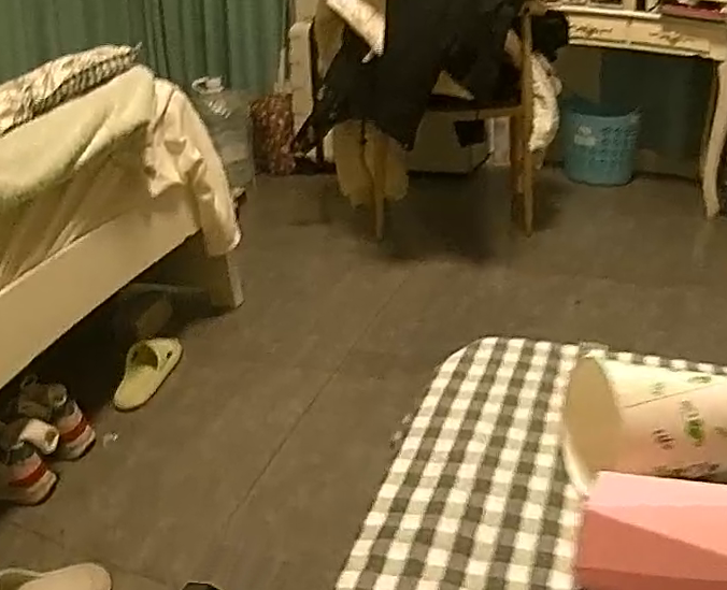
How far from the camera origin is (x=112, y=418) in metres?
1.328

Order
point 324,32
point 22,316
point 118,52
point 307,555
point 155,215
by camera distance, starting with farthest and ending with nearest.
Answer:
point 324,32 > point 155,215 > point 118,52 > point 22,316 > point 307,555

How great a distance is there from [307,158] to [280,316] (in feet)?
4.142

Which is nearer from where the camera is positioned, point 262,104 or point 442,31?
point 442,31

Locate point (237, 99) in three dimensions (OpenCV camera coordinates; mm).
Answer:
(-554, -829, 2691)

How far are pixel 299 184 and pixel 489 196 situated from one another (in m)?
0.786

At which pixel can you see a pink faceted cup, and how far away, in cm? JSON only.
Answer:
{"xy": [693, 560], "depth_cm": 21.1}

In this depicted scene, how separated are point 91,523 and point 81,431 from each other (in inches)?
8.89

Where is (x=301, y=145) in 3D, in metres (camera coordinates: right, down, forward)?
(-0.202, -0.463, 2.021)

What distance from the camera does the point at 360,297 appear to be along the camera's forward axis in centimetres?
170.6

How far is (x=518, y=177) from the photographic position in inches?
83.69

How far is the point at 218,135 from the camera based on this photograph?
102.88 inches

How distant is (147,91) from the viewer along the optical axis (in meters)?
1.268

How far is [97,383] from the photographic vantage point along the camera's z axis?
57.42 inches

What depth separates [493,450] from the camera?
13.67 inches

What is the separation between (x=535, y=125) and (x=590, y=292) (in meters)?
0.522

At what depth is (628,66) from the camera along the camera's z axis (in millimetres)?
2373

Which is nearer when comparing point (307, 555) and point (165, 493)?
point (307, 555)

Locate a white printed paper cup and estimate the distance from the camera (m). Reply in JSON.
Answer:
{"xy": [655, 420], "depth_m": 0.277}
